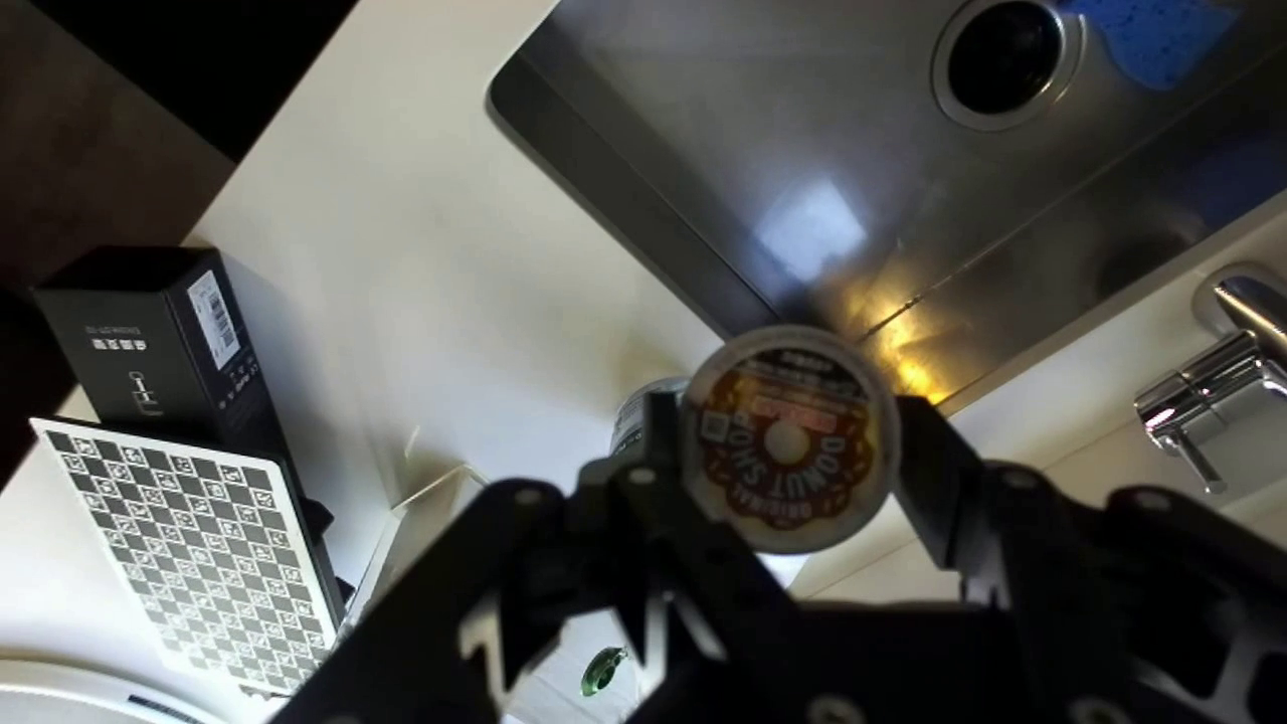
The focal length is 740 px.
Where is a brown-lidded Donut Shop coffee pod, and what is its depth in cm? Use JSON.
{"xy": [788, 413], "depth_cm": 16.0}
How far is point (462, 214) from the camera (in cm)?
49.8
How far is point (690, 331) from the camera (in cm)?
54.3
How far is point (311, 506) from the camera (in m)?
0.63
